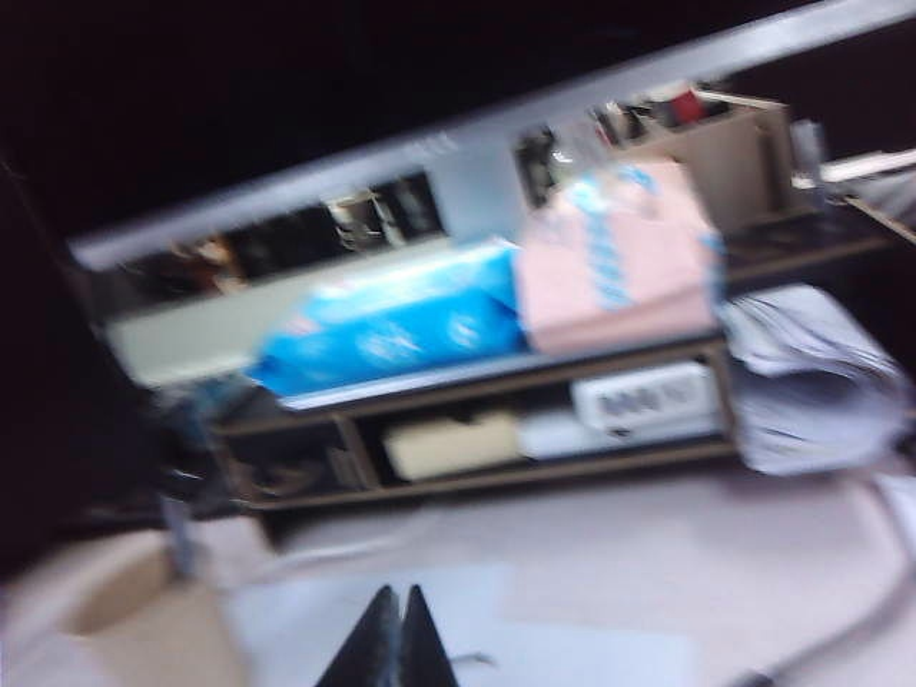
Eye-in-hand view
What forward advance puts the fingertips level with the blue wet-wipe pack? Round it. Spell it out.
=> Thirty centimetres
